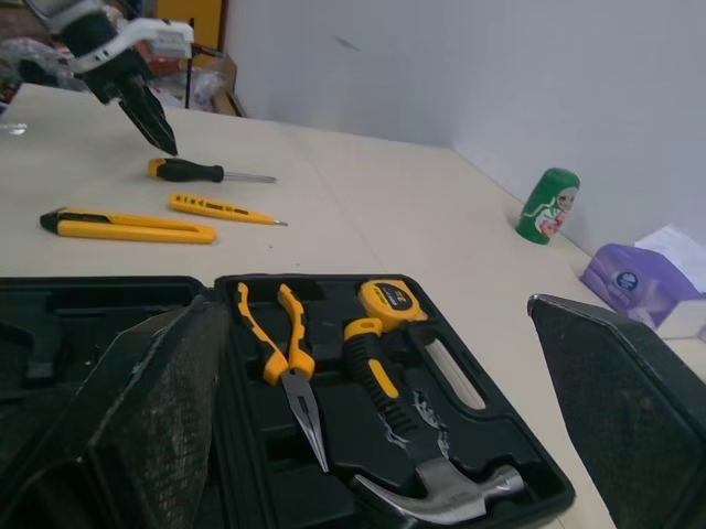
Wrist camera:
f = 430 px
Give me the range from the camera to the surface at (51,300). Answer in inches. ~11.6 in
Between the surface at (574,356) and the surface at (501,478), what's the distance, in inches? ~8.6 in
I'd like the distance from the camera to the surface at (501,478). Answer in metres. ~0.262 m
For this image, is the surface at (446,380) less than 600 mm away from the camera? yes
